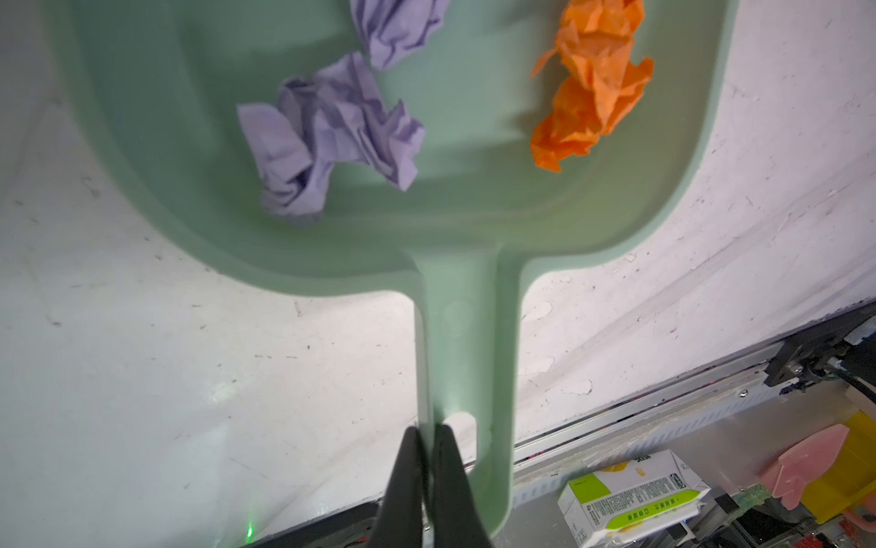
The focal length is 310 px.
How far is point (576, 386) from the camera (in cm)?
22.5
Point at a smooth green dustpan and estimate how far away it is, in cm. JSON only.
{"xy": [220, 39], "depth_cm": 7.6}
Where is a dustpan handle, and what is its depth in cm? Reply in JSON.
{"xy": [470, 299], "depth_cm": 8.4}
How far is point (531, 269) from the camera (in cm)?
7.9
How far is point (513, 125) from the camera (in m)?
0.102
